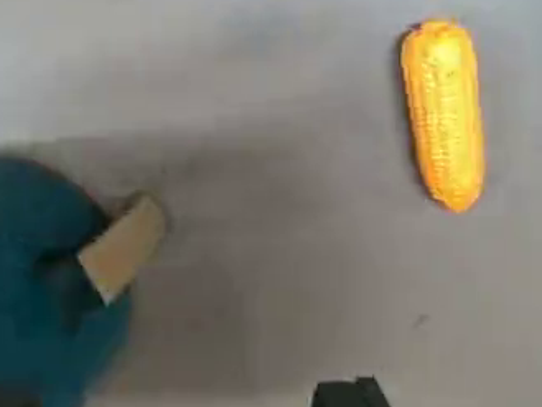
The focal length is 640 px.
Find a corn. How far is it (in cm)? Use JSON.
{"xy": [439, 63], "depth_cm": 40.6}
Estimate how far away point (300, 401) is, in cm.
54.4
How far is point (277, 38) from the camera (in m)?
0.458
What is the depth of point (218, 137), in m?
0.487
